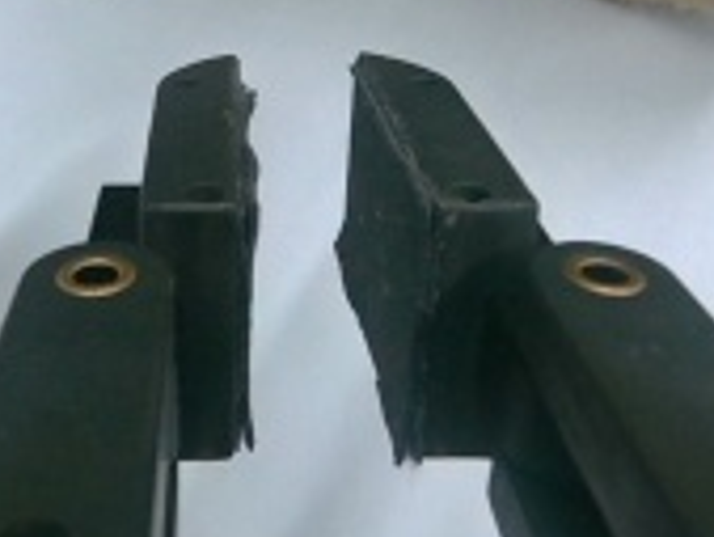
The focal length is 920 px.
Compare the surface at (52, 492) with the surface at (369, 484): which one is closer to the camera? surface at (52, 492)
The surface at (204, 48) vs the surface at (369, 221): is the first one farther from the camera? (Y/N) Y.
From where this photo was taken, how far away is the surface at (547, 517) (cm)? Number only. 8.0
